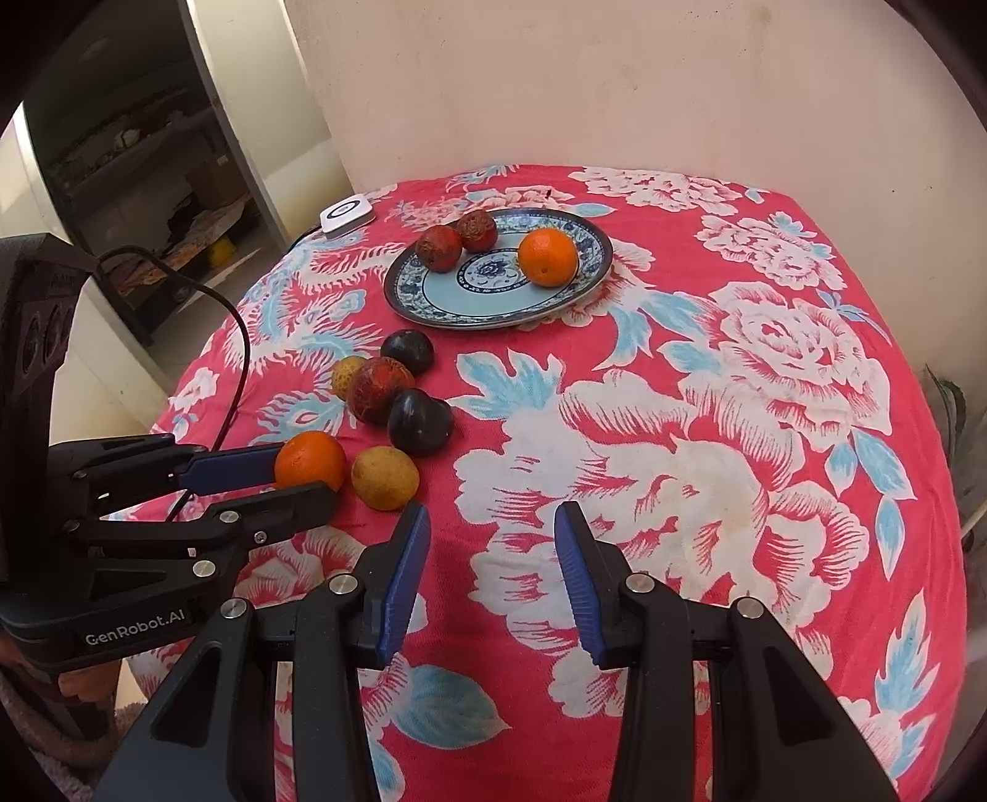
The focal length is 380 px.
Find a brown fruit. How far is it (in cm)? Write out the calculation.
Location: (382, 377)
Edge pixels: (356, 417), (397, 361)
Apparent size = √((397 − 356)² + (417 − 361)²) = 69 px
Actual size ≈ 3.1 cm
Depth = focal length × actual size ÷ apparent size = 380 × 3.1 ÷ 69 = 17.1 cm
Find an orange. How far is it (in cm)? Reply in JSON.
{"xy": [546, 252], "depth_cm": 19.2}
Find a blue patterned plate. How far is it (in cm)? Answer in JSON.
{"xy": [485, 293], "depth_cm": 22.2}
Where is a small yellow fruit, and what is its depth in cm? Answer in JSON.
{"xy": [382, 474], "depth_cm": 13.8}
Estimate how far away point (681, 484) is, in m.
0.132
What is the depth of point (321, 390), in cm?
20.4
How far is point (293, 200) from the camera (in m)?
1.203
